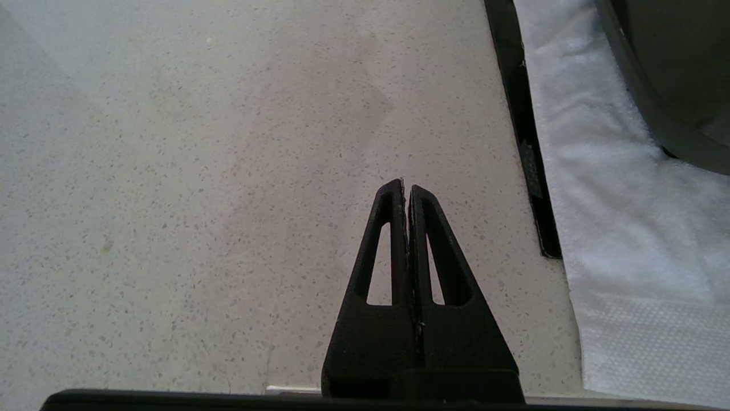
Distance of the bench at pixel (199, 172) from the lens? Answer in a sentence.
It's roughly 374 millimeters from the lens.
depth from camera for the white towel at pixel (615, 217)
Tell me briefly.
Close to 319 millimeters.
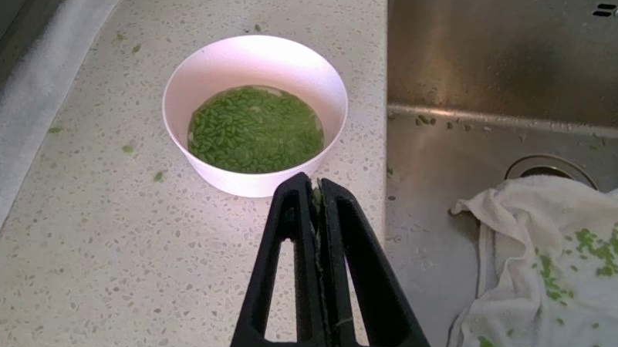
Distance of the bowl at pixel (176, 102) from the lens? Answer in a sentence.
It's roughly 312 millimeters from the lens.
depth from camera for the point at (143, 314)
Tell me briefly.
Close to 264 millimeters.
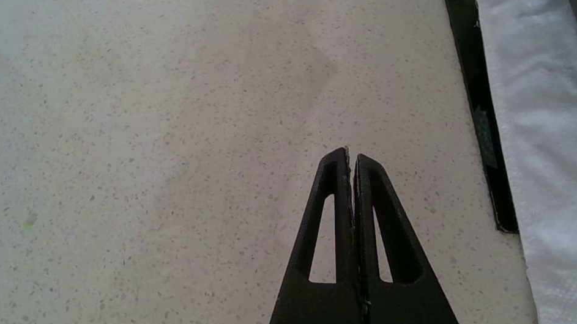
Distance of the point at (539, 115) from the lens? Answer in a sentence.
It's roughly 352 millimeters from the lens.
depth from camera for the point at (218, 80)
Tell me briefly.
Close to 421 millimeters.
